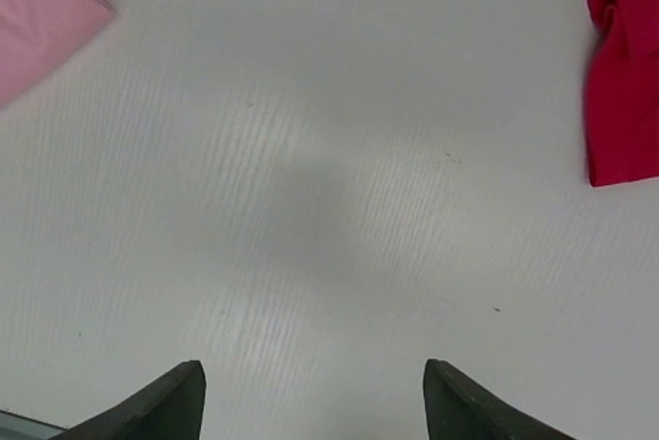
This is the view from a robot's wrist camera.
> Tell me the sideways offset of the light pink cloth t-shirt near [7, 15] relative to the end effector. Answer in a sentence.
For the fingers to line up with the light pink cloth t-shirt, the hand should shift 7.0 inches left.
> how far forward must the claw go to be level with the light pink cloth t-shirt
Answer in a sentence.
In the gripper's forward direction, the gap from the tips to the light pink cloth t-shirt measures 10.0 inches.
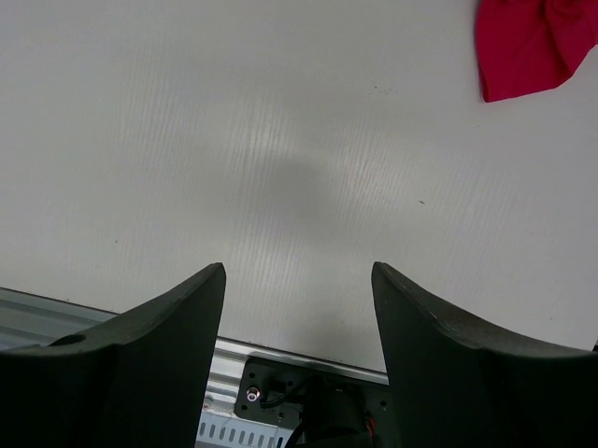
> Tell me the sideways offset of the crimson red cloth t-shirt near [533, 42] relative to the end effector. Answer in a sentence.
For the fingers to line up with the crimson red cloth t-shirt, the hand should shift 7.6 inches right.
> how far forward must the claw go to be level with the crimson red cloth t-shirt
Answer in a sentence.
In the gripper's forward direction, the gap from the tips to the crimson red cloth t-shirt measures 9.0 inches.
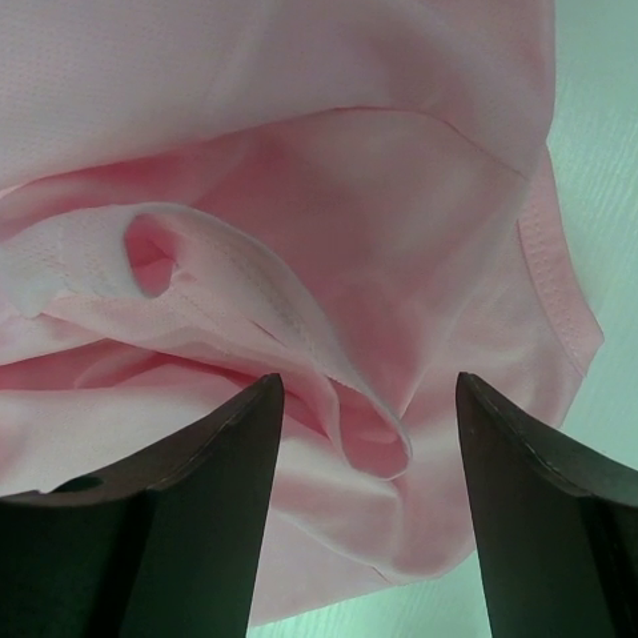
> Tell me the sideways offset of the pink cloth near [205, 195] relative to the end effector. Answer in a sentence.
For the fingers to line up with the pink cloth near [205, 195], the hand should shift 1.8 inches left.
> how far forward must the claw go to be level with the pink cloth near [205, 195]
Answer in a sentence.
In the gripper's forward direction, the gap from the tips to the pink cloth near [205, 195] measures 1.5 inches.
